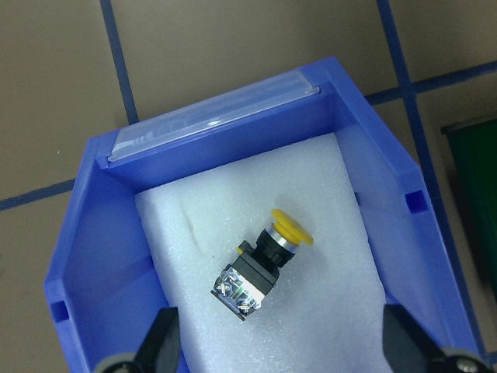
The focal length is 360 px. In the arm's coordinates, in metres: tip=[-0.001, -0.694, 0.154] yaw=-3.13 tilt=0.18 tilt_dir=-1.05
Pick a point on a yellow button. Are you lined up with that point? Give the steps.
Yellow button: at (264, 260)
Going straight down, the gripper lands at: (281, 272)
Gap right in the image ≈ -0.012 m
Gap up in the image ≈ 0.010 m
Image right, in the arm's axes = (cos(yaw), sin(yaw)) = (cos(-3.13), sin(-3.13)) = (-1.000, -0.012)
Image up, in the arm's axes = (-sin(yaw), cos(yaw)) = (0.012, -1.000)
Move = gap right × image right + gap up × image up = -0.012 × (-1.000, -0.012) + 0.010 × (0.012, -1.000) = (0.012, -0.010) m
New position = tip + move = (-0.001, -0.694) + (0.012, -0.010) = (0.011, -0.704) m
Length of the move = √(0.012² + (-0.010)²) = 0.016 m
Lined up (within 0.02 m)? 0.016 < 0.02, so yes
